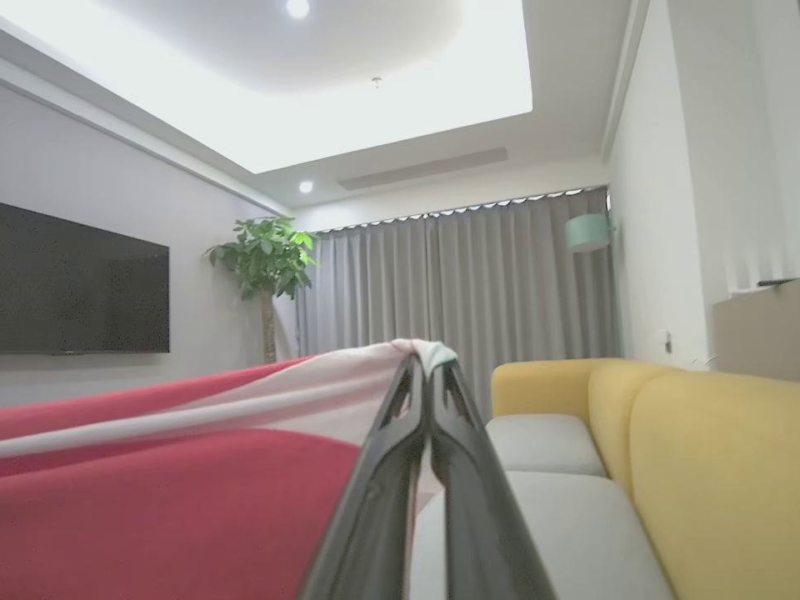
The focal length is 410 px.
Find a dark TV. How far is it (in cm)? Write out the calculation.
Pixel: (42, 274)
Edges: (39, 354), (40, 213)
Size in the image = sqrt((40 - 39)^2 + (354 - 213)^2) = 141 px
Actual size: about 70.3 cm
Distance from the camera = focal length * actual size / size in the image = 410 * 70.3 / 141 = 204.4 cm
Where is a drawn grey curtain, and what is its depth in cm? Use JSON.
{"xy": [476, 283], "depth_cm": 361.3}
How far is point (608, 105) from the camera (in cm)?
269.8
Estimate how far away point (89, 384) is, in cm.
223.7
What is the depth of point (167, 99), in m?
2.458
